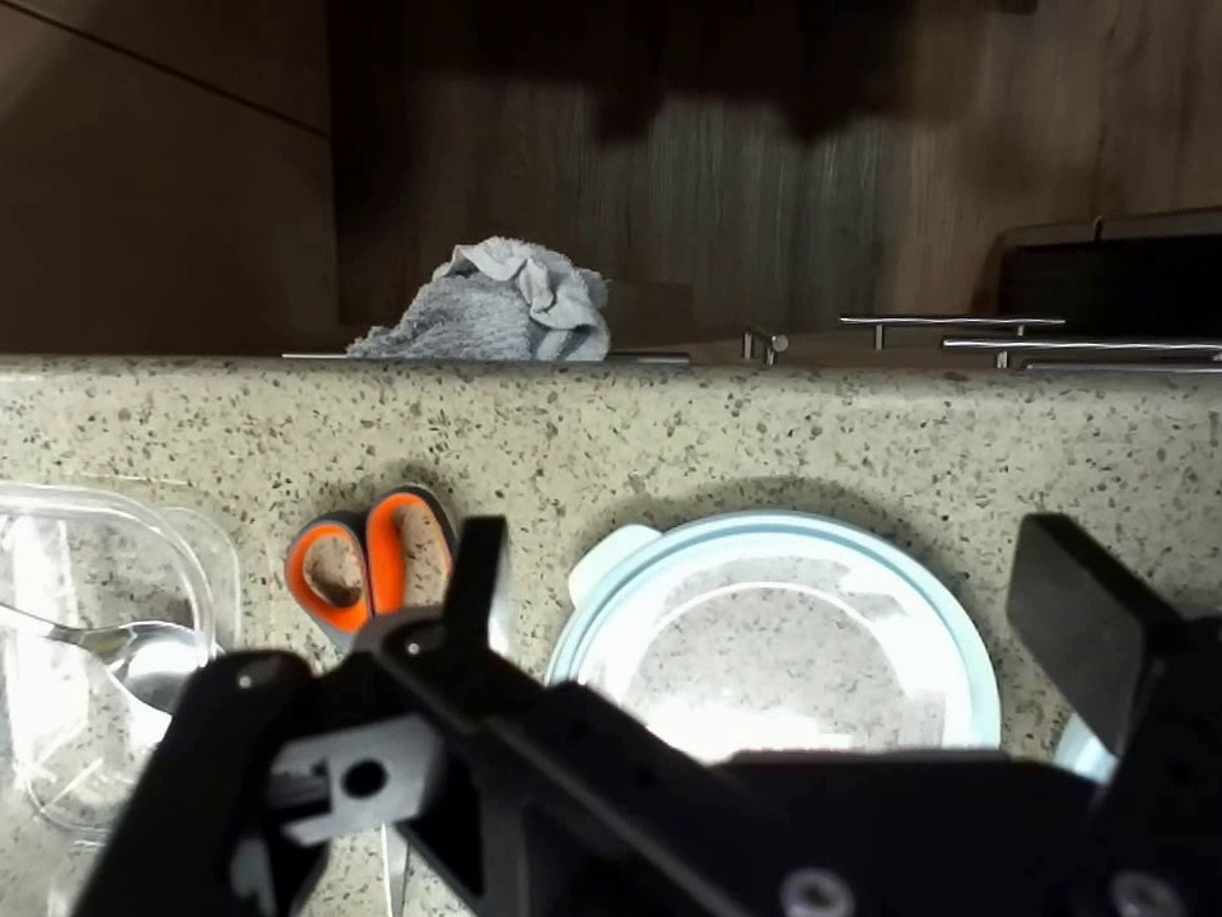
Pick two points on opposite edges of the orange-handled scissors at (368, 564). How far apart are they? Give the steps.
Actual size ≈ 7.2 cm
Edge pixels: (298, 601), (448, 523)
Size in pixels = sqrt((448 - 298)^2 + (601 - 523)^2) = 169 px
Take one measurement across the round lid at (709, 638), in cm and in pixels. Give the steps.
Actual size ≈ 16.8 cm
Edge pixels: (557, 647), (969, 623)
Size in pixels = sqrt((969 - 557)^2 + (647 - 623)^2) = 413 px
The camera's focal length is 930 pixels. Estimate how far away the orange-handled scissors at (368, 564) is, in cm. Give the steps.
Distance = focal length * actual size / size in pixels = 930 * 7.2 / 169 = 39.6 cm
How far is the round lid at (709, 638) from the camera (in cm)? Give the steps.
Distance = focal length * actual size / size in pixels = 930 * 16.8 / 413 = 37.8 cm
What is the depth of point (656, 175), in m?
1.175
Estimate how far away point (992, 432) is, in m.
0.375
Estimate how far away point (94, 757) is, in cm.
42.2
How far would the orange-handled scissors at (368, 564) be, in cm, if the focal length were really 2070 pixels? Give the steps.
Distance = focal length * actual size / size in pixels = 2070 * 7.2 / 169 = 88.2 cm
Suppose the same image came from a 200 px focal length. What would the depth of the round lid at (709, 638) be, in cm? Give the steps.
Distance = focal length * actual size / size in pixels = 200 * 16.8 / 413 = 8.1 cm
